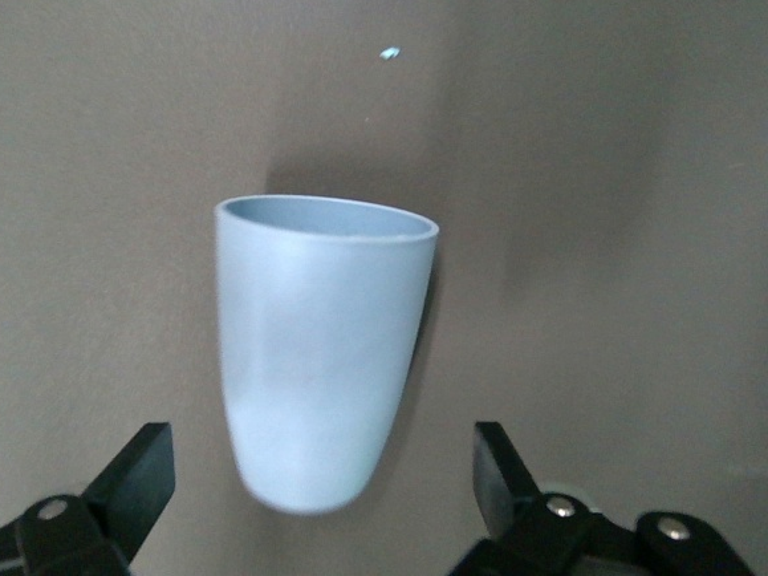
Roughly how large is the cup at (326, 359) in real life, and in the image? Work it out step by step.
Actual size ≈ 13.2 cm
Opposite edges: (326, 198), (326, 510)
Size in pixels = 510 - 198 = 312 px
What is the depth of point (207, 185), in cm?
21.5
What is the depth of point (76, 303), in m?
0.218
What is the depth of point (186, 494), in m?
0.235
